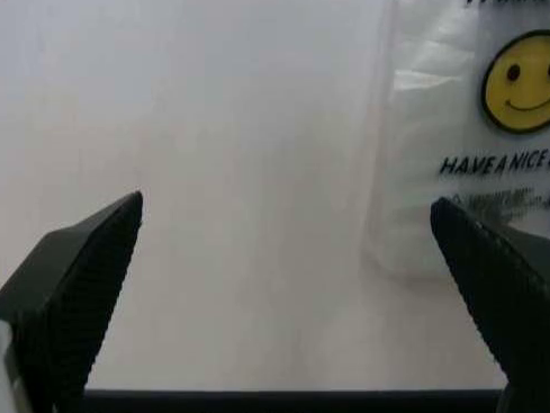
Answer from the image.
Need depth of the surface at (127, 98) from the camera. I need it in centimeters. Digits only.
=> 47.3
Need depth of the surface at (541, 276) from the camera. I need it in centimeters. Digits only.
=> 8.4
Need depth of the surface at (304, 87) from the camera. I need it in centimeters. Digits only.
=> 46.4
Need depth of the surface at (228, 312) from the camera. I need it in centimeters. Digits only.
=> 56.5
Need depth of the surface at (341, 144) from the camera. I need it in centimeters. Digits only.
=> 48.5
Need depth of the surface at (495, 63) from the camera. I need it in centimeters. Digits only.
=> 42.5
